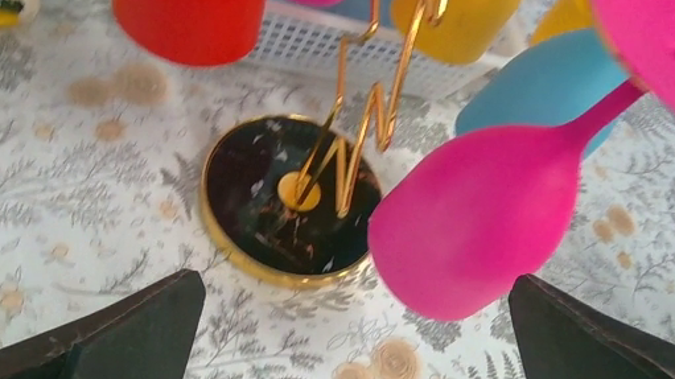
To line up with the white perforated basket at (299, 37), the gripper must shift left.
